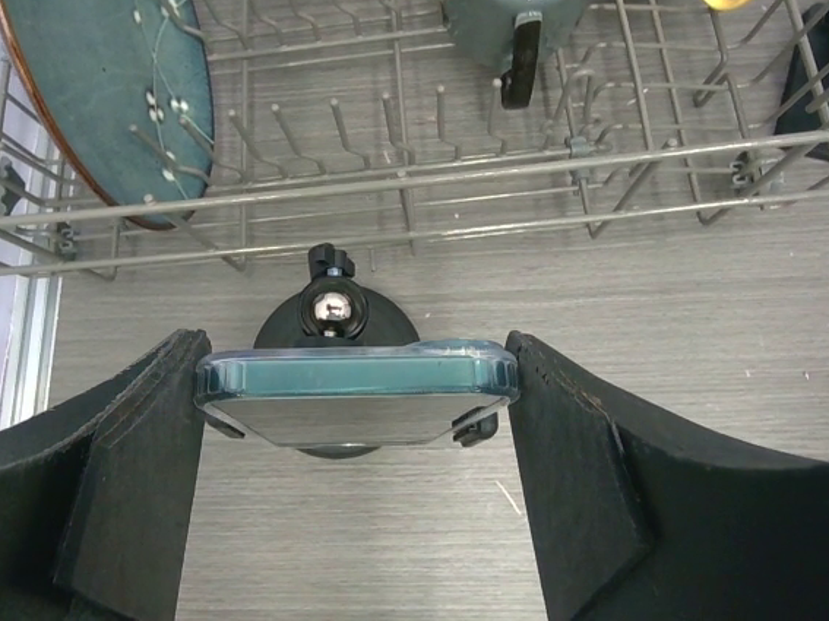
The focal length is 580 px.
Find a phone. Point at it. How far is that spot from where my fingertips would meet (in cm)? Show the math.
Where the fingertips would meet: at (359, 344), depth ~ 14.9 cm
Phone: at (402, 395), depth ~ 11.9 cm
Forward = object depth - fingertip depth = 11.9 - 14.9 = -3.0 cm
Right of the fingertips ~ 1.0 cm
Down from the fingertips ~ 0.7 cm
Total distance = sqrt(forward**2 + right**2 + down**2) = sqrt((-3.0)**2 + 1.0**2 + 0.7**2) = 3.2 cm
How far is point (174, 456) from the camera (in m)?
0.11
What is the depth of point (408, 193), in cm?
39.5
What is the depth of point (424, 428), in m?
0.16
